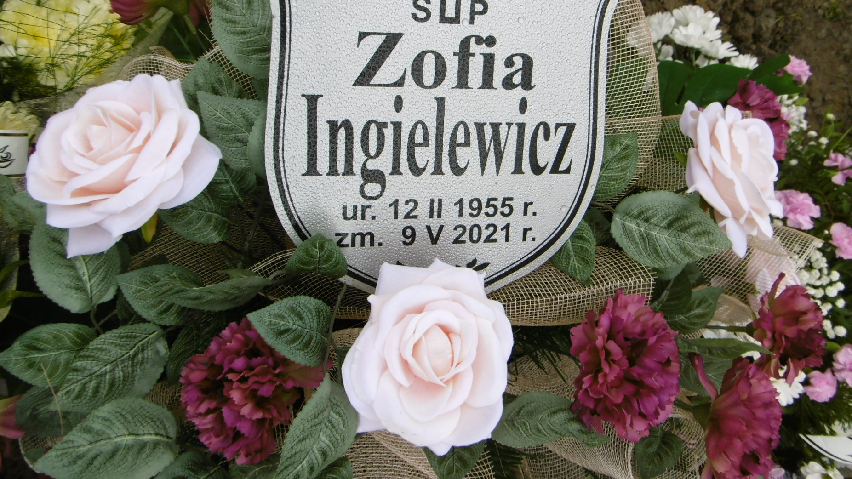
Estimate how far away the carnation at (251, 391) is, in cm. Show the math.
Edge pixels: (271, 347), (204, 444)
Physical size: about 7.9 cm
Size in pixels = sqrt((271 - 204)^2 + (444 - 347)^2) = 118 px
Focal length: about 650 px
Depth = focal length * physical size / size in pixels = 650 * 7.9 / 118 = 43.5 cm
